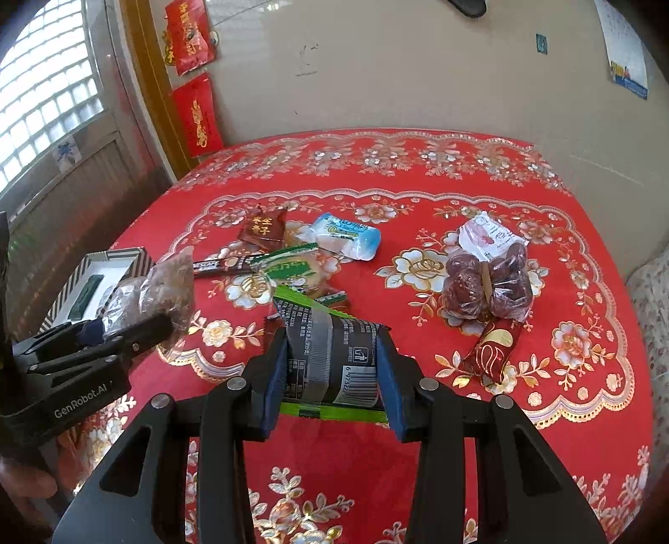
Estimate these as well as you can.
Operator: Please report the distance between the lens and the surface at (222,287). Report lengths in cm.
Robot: ~25.2 centimetres
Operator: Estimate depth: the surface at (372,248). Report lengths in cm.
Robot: ~23.3 centimetres
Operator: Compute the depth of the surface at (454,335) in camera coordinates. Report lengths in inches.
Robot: ~7.0 inches
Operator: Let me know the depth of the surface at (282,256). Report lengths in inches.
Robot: ~8.9 inches
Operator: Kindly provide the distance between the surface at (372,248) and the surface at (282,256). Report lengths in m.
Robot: ~0.081 metres
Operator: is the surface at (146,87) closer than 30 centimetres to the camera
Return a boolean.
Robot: false
